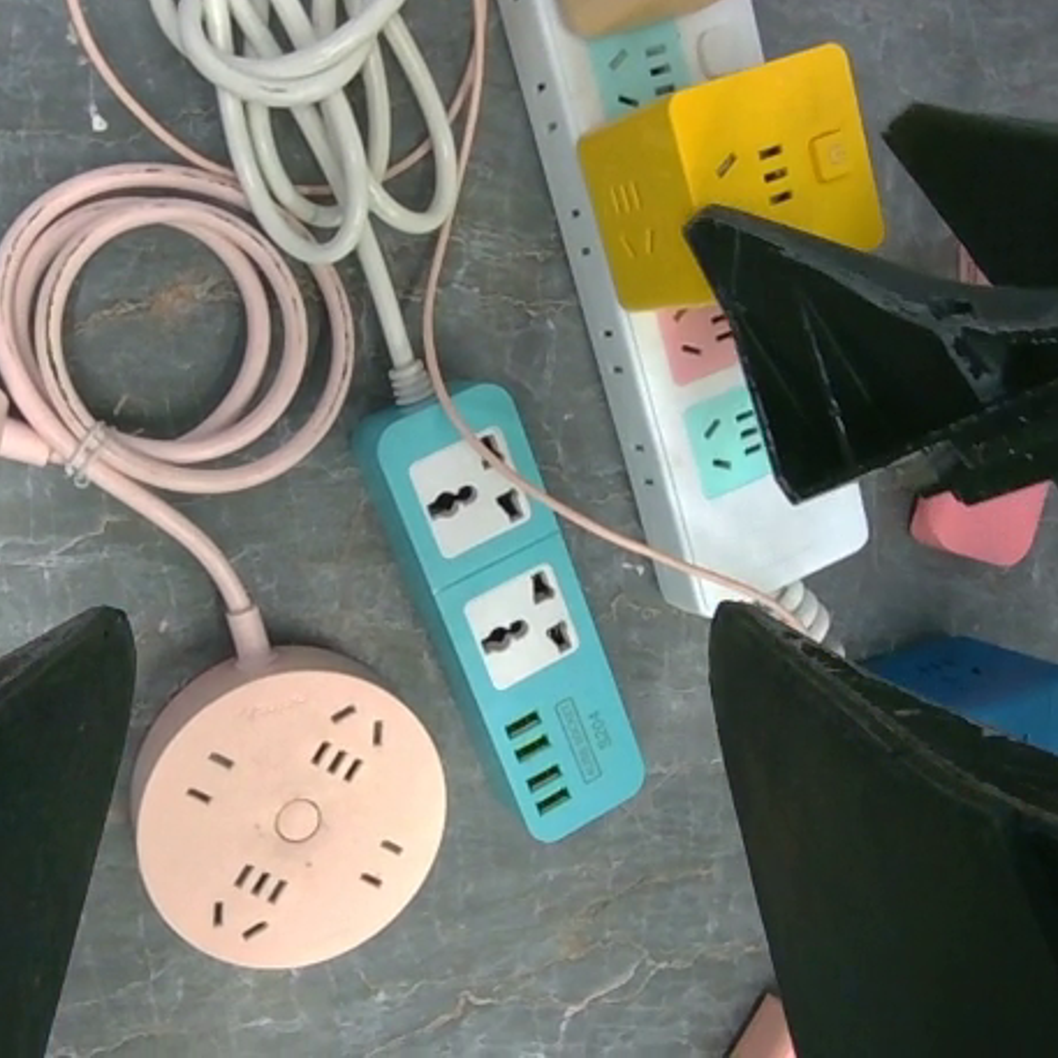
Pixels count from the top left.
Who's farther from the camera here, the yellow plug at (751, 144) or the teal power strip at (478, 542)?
the teal power strip
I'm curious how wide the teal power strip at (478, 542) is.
2.0 inches
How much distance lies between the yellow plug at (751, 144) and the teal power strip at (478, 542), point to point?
5.6 inches
